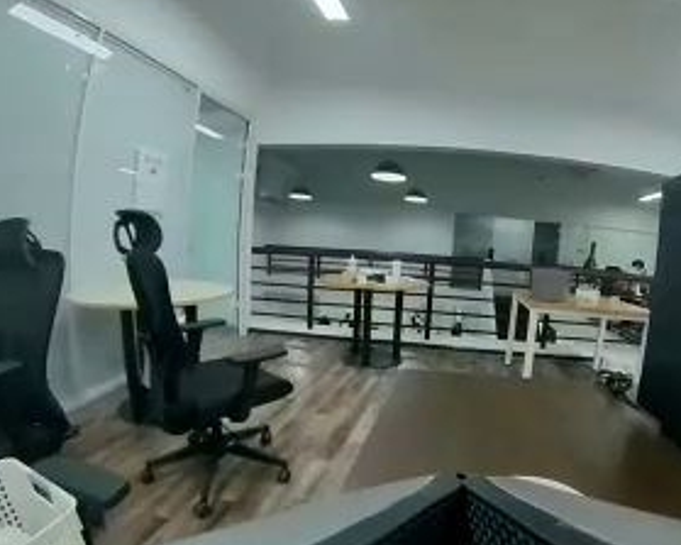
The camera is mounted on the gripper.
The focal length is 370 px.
The camera is separated from the spot at (530, 120) by 10.3 ft.
Along the camera's viewing axis, the spot at (216, 167) is 12.3 ft out.
Measured from the camera, the spot at (152, 206) is 9.5 ft away.
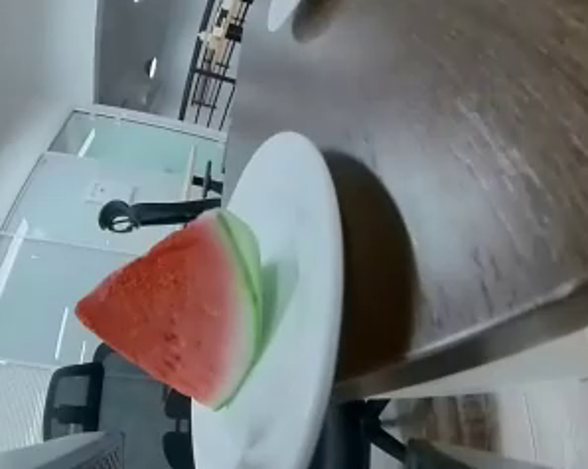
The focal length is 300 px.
The camera is separated from the spot at (26, 150) by 8.4 ft.
Along the camera's viewing axis, the spot at (81, 146) is 9.8 ft out.
Measured from the camera, the spot at (208, 192) is 6.4 ft away.
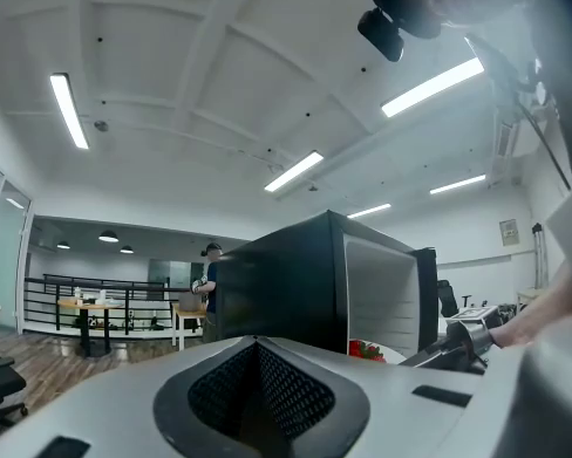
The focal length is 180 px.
The camera is separated from the spot at (133, 239) by 10.3 ft.
Along the camera's viewing axis, the spot at (267, 138) is 10.0 ft out.
Measured from the camera, the spot at (301, 183) is 13.6 ft away.
